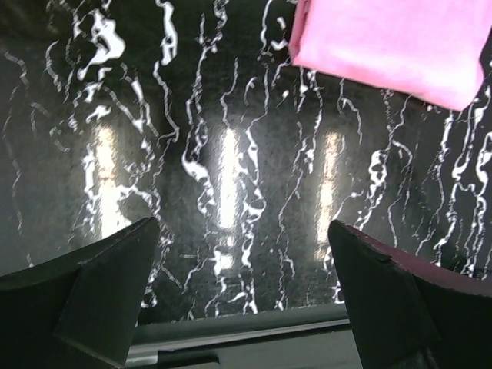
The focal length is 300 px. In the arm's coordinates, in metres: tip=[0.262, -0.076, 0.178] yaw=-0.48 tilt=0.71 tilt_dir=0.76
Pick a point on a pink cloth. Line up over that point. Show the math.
Pink cloth: at (417, 48)
Going straight down, the gripper lands at: (201, 173)
Error right in the picture ≈ 0.211 m
Error up in the picture ≈ 0.128 m
Picture right, in the arm's axes = (cos(yaw), sin(yaw)) = (cos(-0.48), sin(-0.48)) = (0.887, -0.462)
Picture up, in the arm's axes = (-sin(yaw), cos(yaw)) = (0.462, 0.887)
Move = error right × picture right + error up × picture up = 0.211 × (0.887, -0.462) + 0.128 × (0.462, 0.887) = (0.246, 0.016) m
New position = tip + move = (0.262, -0.076) + (0.246, 0.016) = (0.508, -0.060) m
Length of the move = √(0.246² + 0.016²) = 0.247 m
Lined up before the move (within 0.02 m)? 0.247 ≥ 0.02, so no
